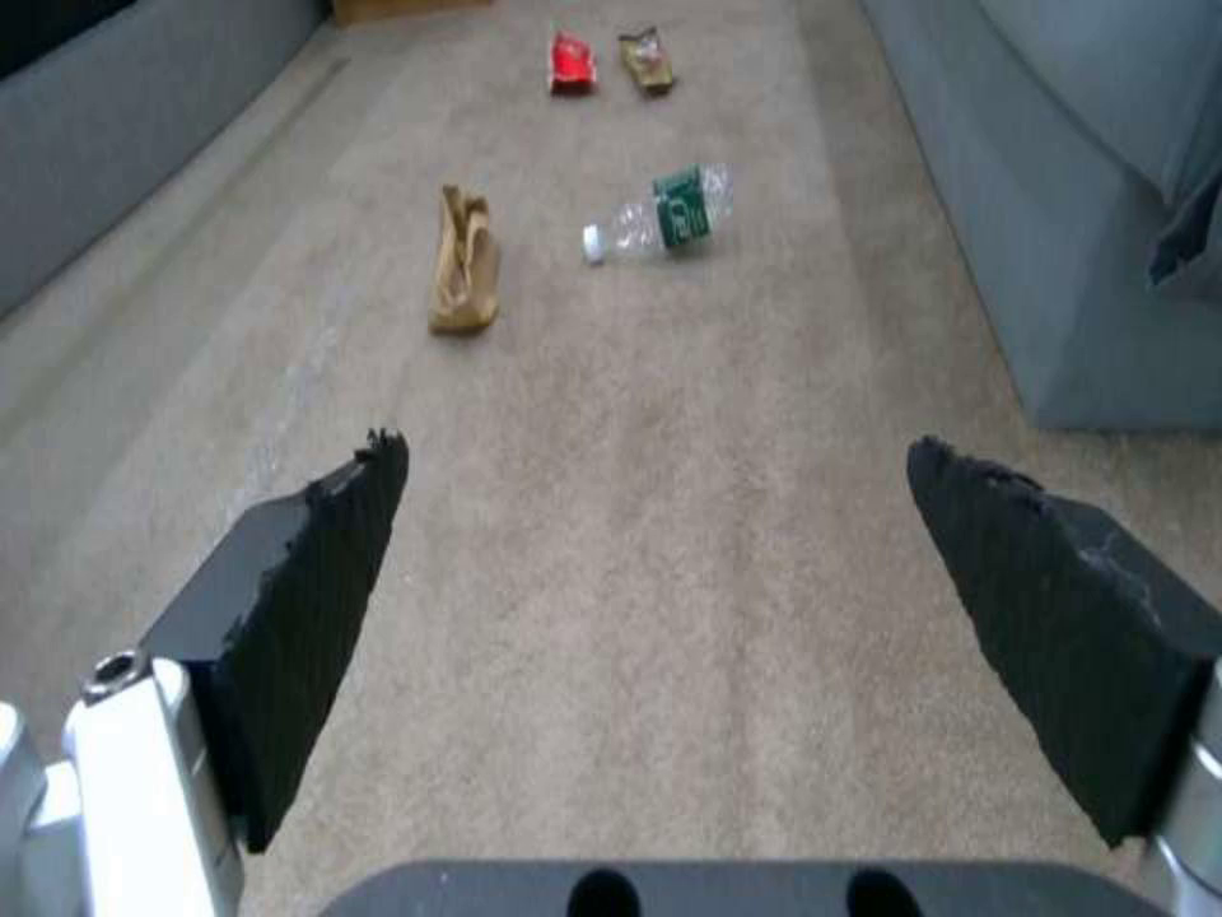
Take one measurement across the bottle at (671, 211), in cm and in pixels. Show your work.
Real span: about 17.8 cm
Opposite edges: (584, 246), (730, 189)
Span in pixels = sqrt((730 - 584)^2 + (246 - 189)^2) = 157 px
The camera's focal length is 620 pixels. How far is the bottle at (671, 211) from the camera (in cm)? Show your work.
Depth = focal length * real span / span in pixels = 620 * 17.8 / 157 = 70.3 cm
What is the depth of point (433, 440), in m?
0.607
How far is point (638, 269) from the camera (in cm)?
73.3
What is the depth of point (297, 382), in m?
0.692
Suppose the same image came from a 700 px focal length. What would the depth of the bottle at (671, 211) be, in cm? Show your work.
Depth = focal length * real span / span in pixels = 700 * 17.8 / 157 = 79.4 cm
